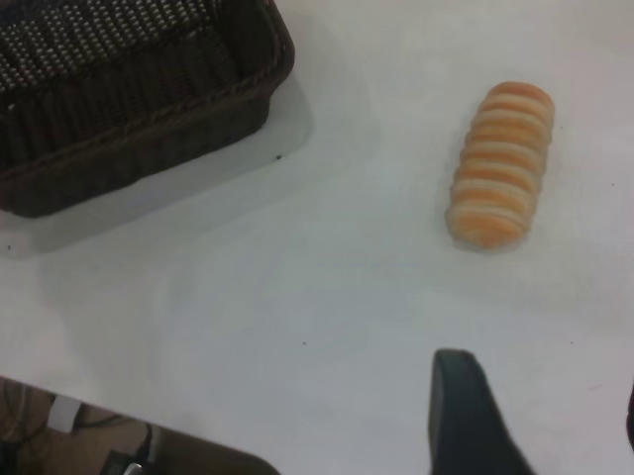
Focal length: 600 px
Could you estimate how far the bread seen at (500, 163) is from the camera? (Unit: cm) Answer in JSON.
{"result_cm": 45.7}

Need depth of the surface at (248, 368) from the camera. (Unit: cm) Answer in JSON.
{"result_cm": 44.8}

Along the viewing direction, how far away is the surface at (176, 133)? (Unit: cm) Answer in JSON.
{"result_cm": 48.2}

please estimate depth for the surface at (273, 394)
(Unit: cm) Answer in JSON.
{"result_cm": 43.8}

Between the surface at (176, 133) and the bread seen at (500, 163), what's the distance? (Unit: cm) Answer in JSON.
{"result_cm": 25.3}

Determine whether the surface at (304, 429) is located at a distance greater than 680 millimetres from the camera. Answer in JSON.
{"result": false}

